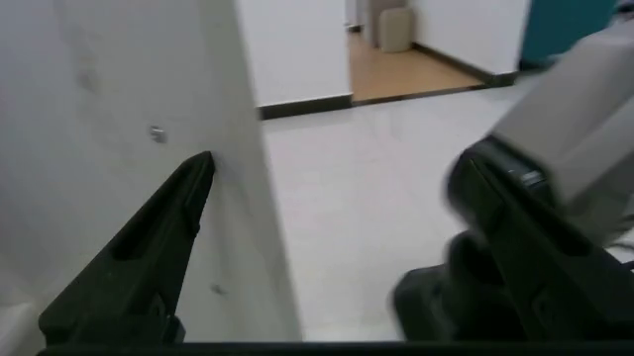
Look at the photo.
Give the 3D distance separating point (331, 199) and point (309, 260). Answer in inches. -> Roughly 11.1 inches in a straight line.
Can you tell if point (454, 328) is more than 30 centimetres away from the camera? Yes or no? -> no
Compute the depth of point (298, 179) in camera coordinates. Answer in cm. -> Point (298, 179) sits about 124.5 centimetres away.
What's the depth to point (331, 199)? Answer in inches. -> It's roughly 44.6 inches from the lens.
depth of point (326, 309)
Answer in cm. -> 78.8 centimetres.
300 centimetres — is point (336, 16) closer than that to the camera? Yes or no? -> yes
